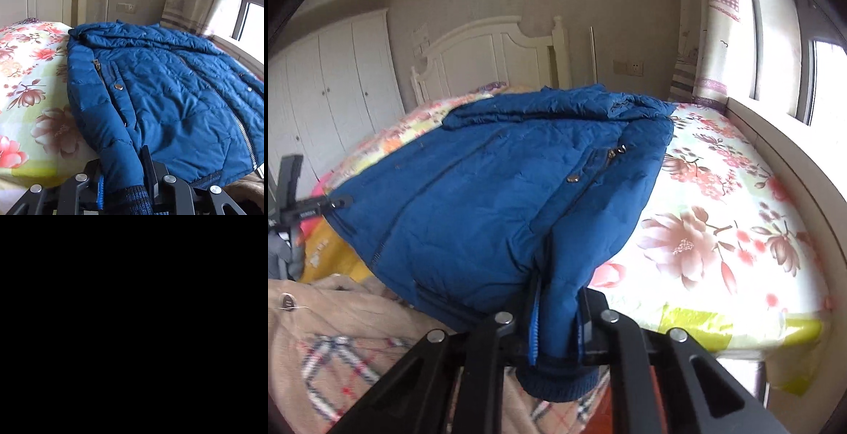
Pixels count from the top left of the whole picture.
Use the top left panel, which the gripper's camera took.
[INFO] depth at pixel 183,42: 16.0 inches
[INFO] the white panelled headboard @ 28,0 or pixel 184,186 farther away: The white panelled headboard @ 28,0
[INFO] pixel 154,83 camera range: 8.9 inches
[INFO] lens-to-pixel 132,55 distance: 11.8 inches
